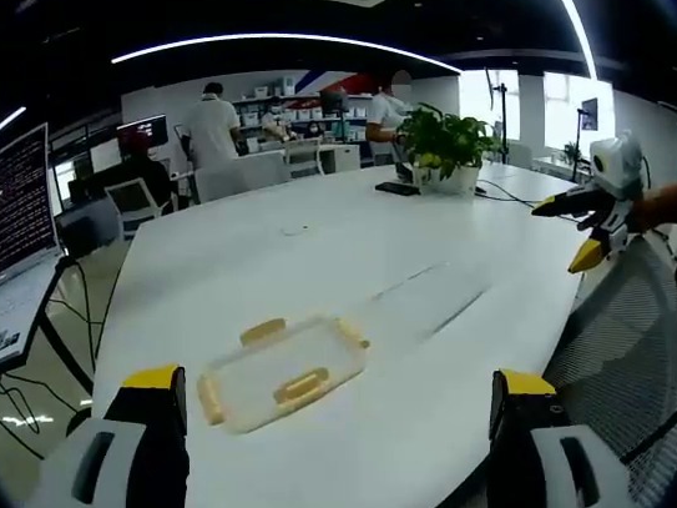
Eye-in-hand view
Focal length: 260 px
Point (358, 323) is how far from the camera? In feet, please. No need to be exact.

1 foot.

Can you tell how far point (539, 160) is from the camera?
A) 6 feet
B) 9 feet

B)

Taking 7 feet as the threshold, is point (319, 122) beyond it from the camera?
A) No
B) Yes

B)

Tell me the distance between the camera and point (432, 73).
A) 6 feet
B) 18 feet
C) 11 feet

B)

How far apart are point (247, 94) and point (358, 323) in real space, point to point?
A) 10 feet
B) 99 feet
C) 21 feet
D) 46 feet

C)

What is the distance between the camera and point (247, 94)?
A) 12 feet
B) 8 feet
C) 17 feet

C)

is point (365, 210) further away than 4 feet from cam
A) No
B) Yes

A)

